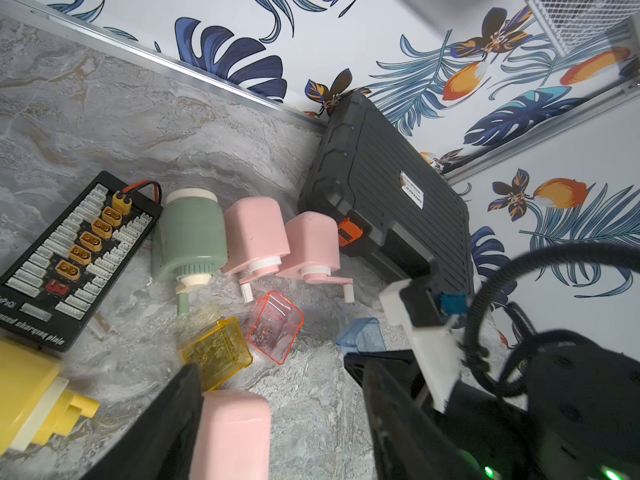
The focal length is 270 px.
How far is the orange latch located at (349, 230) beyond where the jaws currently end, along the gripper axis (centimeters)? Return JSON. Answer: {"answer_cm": 27.7}
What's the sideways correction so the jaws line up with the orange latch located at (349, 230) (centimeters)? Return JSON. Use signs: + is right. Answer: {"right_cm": 9.4}
